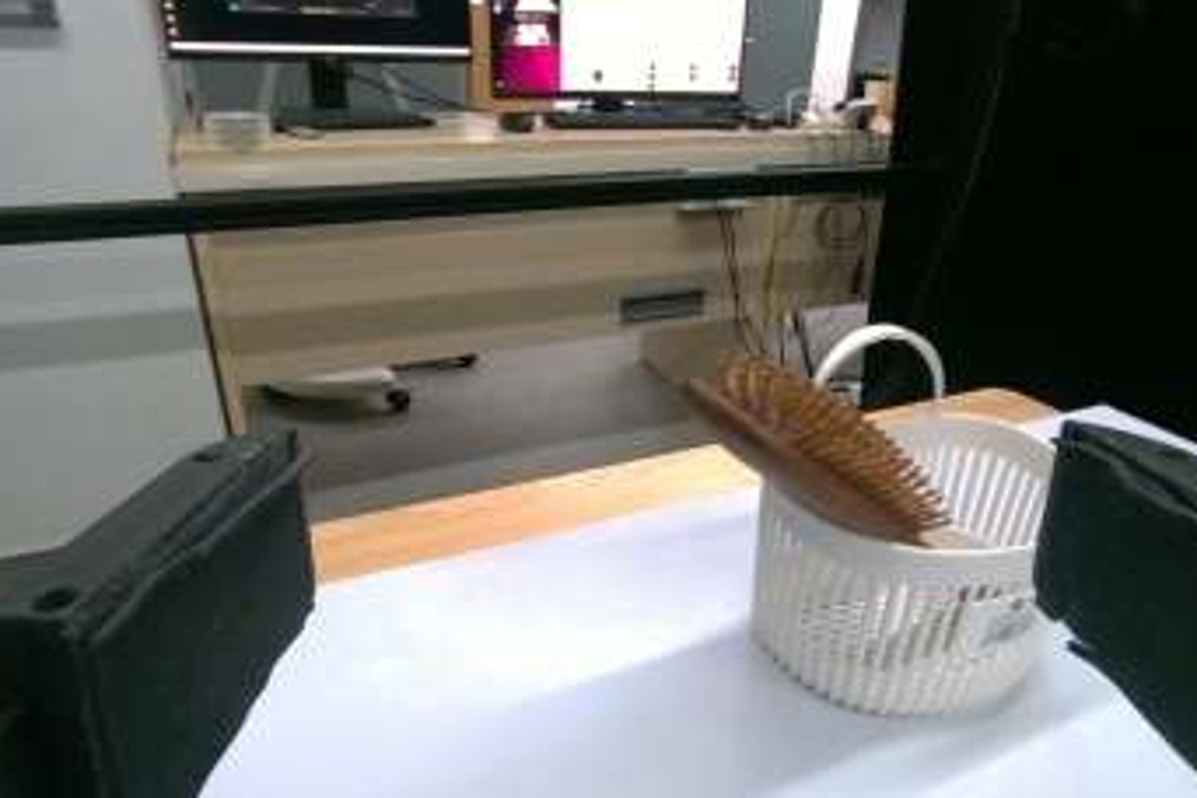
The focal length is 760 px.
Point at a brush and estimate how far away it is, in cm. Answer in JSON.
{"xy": [796, 432], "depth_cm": 28.9}
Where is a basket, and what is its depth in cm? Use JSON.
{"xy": [904, 624], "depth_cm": 32.7}
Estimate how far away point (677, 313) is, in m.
1.713
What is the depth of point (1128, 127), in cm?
134.4
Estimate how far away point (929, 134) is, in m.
1.413
